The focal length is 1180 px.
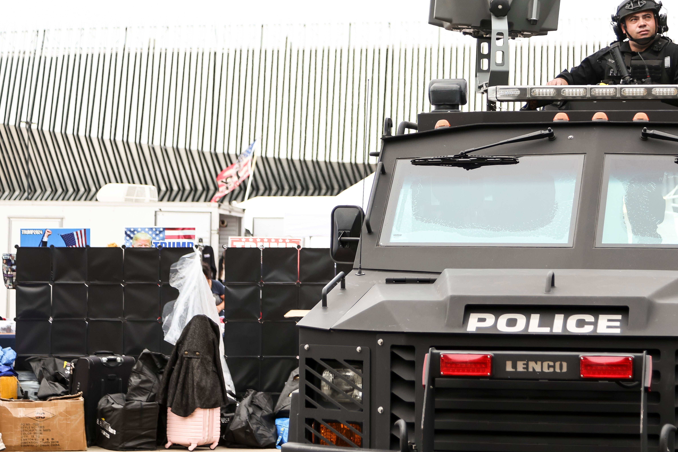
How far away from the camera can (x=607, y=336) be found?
4.62 m

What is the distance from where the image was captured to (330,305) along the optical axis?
17.9 feet

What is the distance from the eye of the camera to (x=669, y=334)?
179 inches

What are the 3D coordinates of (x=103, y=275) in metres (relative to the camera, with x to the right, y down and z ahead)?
(-2.60, 0.55, 13.24)

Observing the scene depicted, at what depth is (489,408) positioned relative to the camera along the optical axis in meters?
4.75

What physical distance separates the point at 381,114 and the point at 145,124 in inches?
397

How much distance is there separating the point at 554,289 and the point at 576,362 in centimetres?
43

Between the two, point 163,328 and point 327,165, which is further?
point 327,165

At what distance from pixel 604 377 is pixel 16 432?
7759mm

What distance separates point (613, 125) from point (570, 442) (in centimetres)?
184

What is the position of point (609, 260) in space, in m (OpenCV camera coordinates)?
(1.24, 0.16, 5.36)

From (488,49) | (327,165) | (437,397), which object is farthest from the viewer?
(327,165)

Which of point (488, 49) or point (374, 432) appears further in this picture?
point (488, 49)

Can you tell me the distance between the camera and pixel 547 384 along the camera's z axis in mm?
4684

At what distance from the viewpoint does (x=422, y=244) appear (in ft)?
19.1

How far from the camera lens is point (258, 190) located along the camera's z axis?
165 ft

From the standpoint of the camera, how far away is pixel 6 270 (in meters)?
17.4

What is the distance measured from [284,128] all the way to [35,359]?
1459 inches

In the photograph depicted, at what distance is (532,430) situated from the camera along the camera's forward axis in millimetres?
4711

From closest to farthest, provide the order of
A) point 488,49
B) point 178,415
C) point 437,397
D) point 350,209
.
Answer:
point 437,397 < point 350,209 < point 488,49 < point 178,415

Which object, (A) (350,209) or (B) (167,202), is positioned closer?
(A) (350,209)

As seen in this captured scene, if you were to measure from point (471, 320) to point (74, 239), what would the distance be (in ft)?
62.5

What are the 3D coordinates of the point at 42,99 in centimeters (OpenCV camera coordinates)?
(-1262, -539, 5101)
